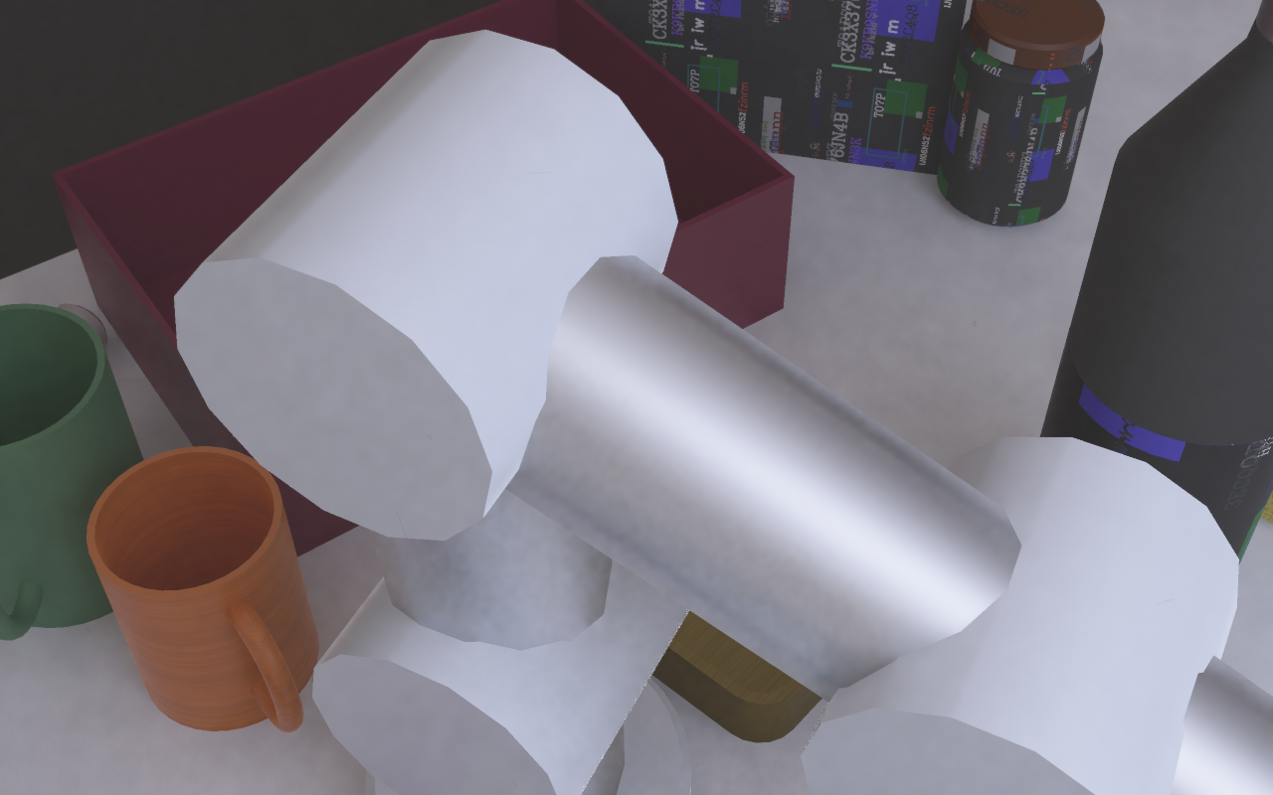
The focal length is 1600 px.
how far apart the jar at 1019,107 and pixel 1103,107 160 mm
What is the Euclidean distance between pixel 1187,772 and the mug at 211,625? 358 mm
How far apart, point to point, are pixel 794,211 and pixel 42,470? 426 mm
how far apart pixel 545,328 and pixel 111,507 298 mm
Would the mug at 211,625 be more than 450 mm from the camera in this shot? (yes/no) yes
Determine whether pixel 111,507 or pixel 583,272 is closer to the camera. pixel 583,272
Tell me how far into the scene the jar at 1019,107 sits, measured from the camera. 800 mm
Check if pixel 42,470 is closer to camera than pixel 1103,107. (yes/no) yes
